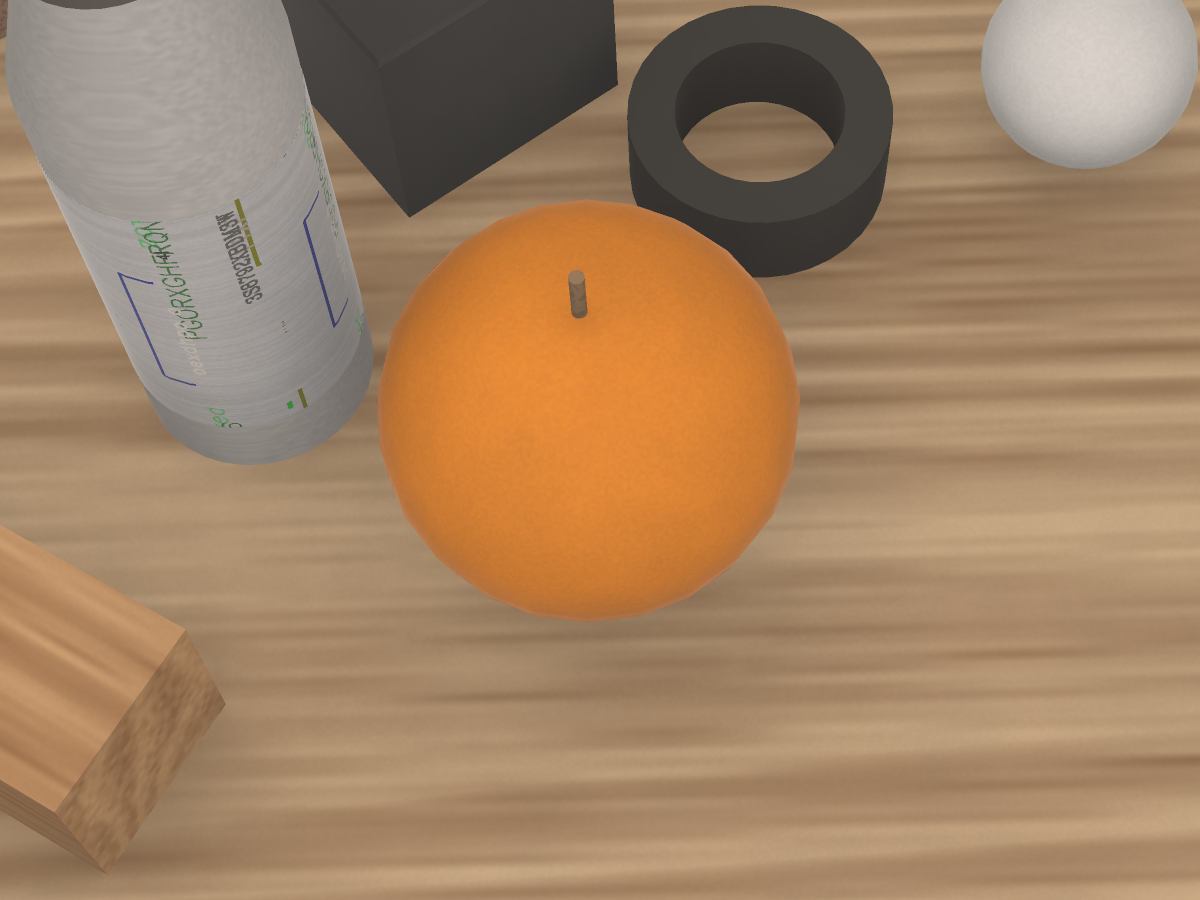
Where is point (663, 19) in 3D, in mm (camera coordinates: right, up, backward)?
(13, 87, -446)

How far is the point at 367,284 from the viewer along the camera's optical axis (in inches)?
16.52

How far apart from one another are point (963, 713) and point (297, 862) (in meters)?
0.12

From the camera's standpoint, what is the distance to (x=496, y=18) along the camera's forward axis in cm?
39.5

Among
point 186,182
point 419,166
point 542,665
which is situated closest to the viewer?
point 186,182

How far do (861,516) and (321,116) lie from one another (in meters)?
0.14

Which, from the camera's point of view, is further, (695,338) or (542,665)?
(542,665)

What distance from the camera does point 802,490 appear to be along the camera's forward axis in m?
0.40

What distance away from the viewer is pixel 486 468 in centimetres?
33.9

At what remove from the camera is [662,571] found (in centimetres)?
34.8

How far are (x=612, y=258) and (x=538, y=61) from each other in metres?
0.08

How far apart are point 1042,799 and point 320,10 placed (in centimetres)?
18.7

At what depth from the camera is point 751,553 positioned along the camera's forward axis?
391 mm

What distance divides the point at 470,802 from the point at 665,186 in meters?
0.12

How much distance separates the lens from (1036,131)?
0.40 meters

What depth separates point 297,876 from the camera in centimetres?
36.7

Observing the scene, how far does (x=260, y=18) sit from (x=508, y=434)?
7.2 centimetres

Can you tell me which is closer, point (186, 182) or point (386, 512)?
point (186, 182)

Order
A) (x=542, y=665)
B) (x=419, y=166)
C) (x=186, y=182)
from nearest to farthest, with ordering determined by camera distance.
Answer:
(x=186, y=182) < (x=542, y=665) < (x=419, y=166)

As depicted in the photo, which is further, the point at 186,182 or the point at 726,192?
the point at 726,192

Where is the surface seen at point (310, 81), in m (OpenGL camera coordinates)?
(-0.057, 0.072, -0.429)

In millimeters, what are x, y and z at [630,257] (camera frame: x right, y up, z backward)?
(5, 30, -346)

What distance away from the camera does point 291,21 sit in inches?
16.31
